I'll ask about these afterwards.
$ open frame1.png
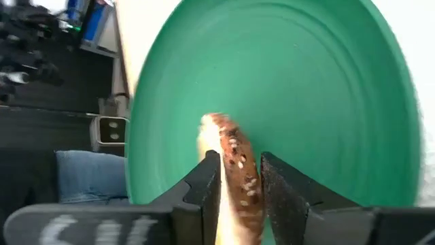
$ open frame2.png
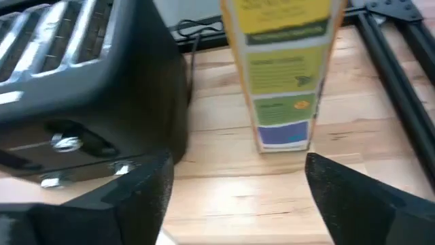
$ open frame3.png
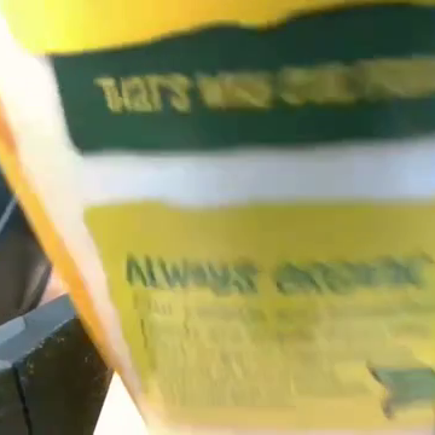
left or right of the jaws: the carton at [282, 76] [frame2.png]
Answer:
right
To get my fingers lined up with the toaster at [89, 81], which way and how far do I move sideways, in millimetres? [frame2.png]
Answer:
left 131
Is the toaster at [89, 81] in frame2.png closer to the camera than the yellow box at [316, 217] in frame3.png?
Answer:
nope
